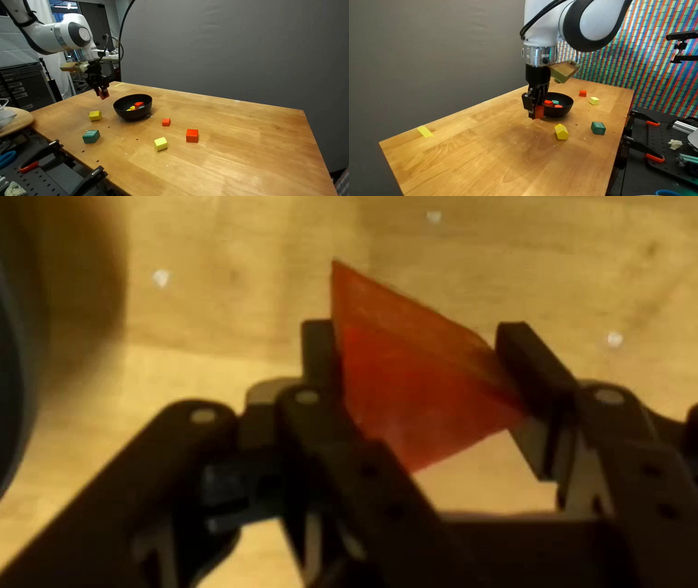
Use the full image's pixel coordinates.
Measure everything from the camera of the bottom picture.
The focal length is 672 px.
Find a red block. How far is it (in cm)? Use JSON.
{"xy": [417, 378], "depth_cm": 14.4}
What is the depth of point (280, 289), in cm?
24.7
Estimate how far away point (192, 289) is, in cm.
24.8
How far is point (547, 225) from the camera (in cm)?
23.2
